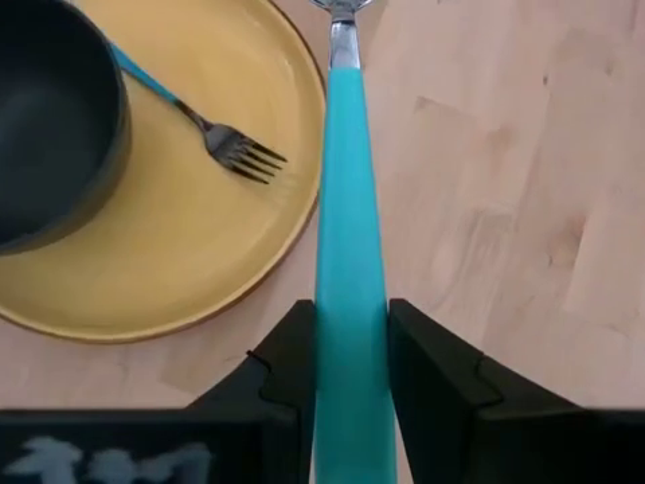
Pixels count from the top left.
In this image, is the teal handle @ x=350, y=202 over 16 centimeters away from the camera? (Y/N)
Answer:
N
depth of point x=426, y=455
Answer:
~7.6 centimeters
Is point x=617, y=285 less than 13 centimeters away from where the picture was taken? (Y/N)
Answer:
N
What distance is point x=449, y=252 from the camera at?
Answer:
~30.1 centimeters
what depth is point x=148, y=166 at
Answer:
~28.9 centimeters
